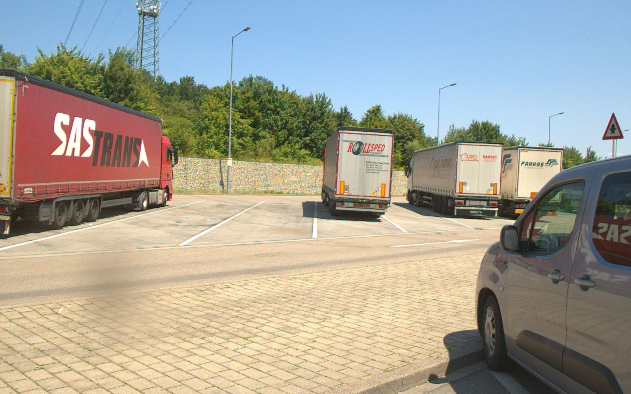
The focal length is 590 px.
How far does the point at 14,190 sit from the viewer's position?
48.8 feet

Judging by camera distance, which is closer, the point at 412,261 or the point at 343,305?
the point at 343,305

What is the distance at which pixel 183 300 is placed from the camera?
725cm

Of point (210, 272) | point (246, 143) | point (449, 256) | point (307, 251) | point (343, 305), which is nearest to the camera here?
point (343, 305)

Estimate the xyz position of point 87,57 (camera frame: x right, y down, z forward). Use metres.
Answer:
(-17.00, -9.94, 44.43)

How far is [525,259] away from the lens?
4700 millimetres

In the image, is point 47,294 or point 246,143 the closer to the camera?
point 47,294

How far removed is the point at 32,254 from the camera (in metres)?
13.1

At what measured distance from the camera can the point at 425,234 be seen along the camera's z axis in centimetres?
2108

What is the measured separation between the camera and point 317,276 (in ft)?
30.4

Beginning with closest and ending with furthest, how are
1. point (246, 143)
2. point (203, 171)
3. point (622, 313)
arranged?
point (622, 313), point (203, 171), point (246, 143)

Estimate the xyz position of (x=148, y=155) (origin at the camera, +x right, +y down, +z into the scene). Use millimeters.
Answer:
(-7324, -1728, 26178)

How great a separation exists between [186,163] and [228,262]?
35.4 m

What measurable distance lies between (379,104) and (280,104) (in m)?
16.5

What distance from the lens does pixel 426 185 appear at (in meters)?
39.9

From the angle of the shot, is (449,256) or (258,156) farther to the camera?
(258,156)

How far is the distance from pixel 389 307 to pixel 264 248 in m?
8.09

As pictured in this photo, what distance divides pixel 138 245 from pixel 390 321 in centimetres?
1034

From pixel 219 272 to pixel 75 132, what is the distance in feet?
33.7

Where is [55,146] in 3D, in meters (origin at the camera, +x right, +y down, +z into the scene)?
(-7.38, -1.37, 16.99)

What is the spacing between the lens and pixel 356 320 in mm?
6434

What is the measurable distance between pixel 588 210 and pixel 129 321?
4.58 metres

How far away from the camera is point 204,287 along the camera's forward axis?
7.96m
